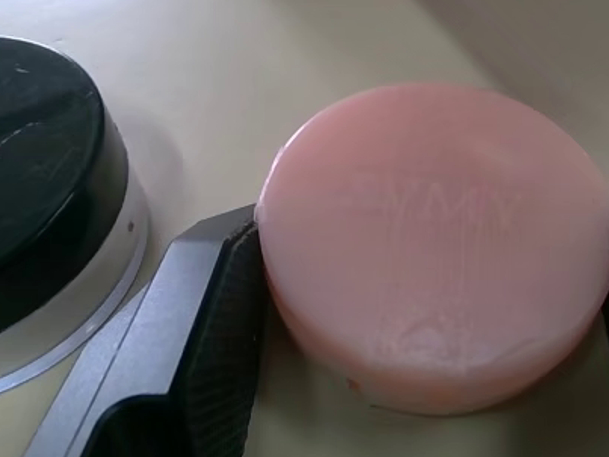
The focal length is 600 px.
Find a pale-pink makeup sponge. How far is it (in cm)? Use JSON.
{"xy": [438, 226], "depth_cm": 8.7}
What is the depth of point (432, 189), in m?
0.091
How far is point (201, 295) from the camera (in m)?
0.075
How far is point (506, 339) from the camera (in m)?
0.079
